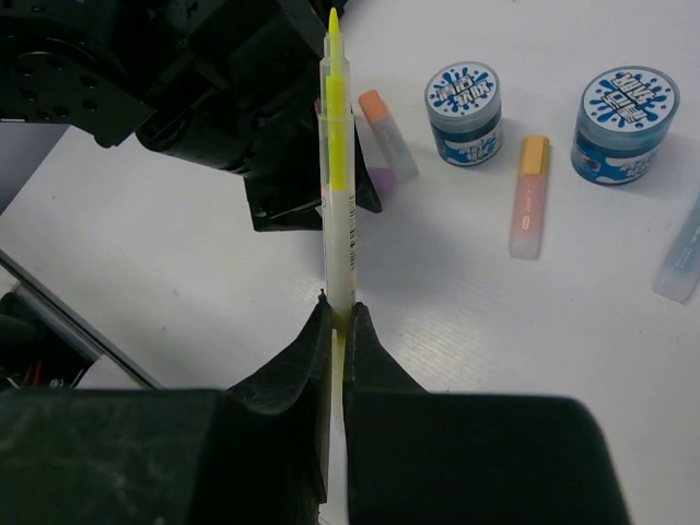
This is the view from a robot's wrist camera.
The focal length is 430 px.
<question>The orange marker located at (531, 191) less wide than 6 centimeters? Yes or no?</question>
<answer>Yes.</answer>
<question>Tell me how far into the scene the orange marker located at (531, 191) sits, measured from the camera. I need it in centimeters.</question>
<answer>36.9 centimeters.</answer>
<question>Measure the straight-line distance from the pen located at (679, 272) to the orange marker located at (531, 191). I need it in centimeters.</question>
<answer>12.5 centimeters.</answer>
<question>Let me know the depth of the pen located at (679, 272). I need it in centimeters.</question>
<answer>31.3 centimeters.</answer>
